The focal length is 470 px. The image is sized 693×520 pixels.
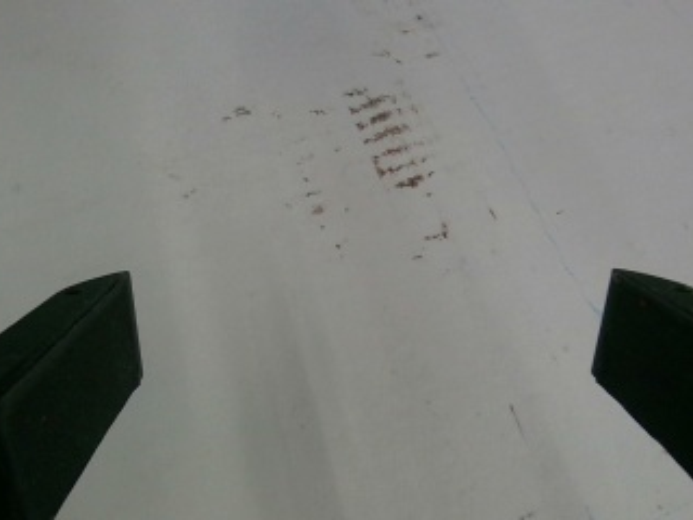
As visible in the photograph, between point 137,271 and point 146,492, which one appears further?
point 137,271

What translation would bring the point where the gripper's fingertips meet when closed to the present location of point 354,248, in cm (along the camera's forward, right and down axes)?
(13.0, 0.1, -1.2)

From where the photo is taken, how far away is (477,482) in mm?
210

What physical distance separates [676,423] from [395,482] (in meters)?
0.148

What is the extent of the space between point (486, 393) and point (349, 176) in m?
0.130

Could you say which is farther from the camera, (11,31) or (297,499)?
(11,31)

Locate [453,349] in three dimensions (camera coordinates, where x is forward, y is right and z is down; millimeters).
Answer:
(231, 51, 43)

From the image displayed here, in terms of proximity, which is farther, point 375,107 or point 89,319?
point 375,107

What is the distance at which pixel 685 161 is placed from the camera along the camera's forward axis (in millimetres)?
292

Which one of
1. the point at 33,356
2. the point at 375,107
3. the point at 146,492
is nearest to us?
the point at 33,356

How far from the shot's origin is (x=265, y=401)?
0.210 meters

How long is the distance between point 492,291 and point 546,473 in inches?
3.41

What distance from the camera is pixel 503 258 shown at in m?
0.252

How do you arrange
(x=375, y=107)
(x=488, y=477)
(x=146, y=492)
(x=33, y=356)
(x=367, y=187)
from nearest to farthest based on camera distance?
(x=33, y=356) < (x=146, y=492) < (x=488, y=477) < (x=367, y=187) < (x=375, y=107)

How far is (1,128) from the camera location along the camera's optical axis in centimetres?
24.1

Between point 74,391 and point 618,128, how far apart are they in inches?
12.69

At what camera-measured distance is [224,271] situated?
0.230 metres

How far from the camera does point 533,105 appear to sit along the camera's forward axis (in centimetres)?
29.3

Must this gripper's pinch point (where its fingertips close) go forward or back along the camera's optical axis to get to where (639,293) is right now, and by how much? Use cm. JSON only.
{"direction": "back", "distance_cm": 2.7}

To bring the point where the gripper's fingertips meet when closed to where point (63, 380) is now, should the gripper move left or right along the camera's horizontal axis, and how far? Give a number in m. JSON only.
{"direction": "left", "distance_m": 0.044}

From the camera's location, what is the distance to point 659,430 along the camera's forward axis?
8.4 centimetres

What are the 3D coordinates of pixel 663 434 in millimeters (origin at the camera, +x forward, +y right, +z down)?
(83, 54, 30)

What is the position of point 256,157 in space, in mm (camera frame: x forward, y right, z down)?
(255, -49, -56)

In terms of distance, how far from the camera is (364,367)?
0.728 ft

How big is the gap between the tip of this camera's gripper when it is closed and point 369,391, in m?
0.119

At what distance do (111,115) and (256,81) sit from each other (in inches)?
3.30

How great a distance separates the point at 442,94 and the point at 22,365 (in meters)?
0.274
